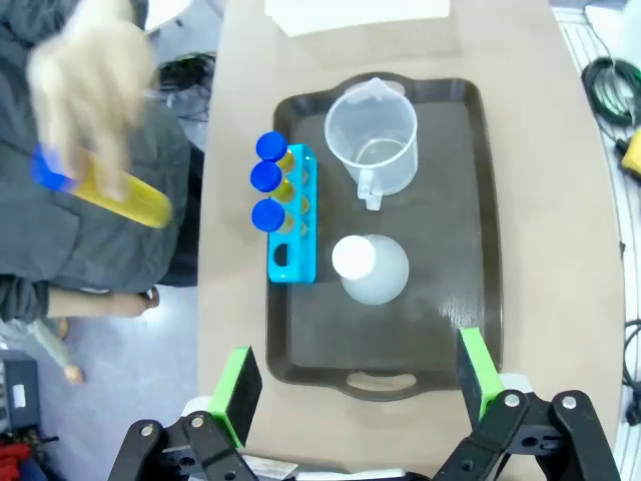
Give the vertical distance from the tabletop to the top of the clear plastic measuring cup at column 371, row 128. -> 12.0 cm
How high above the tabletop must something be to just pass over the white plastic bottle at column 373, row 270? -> 14.6 cm
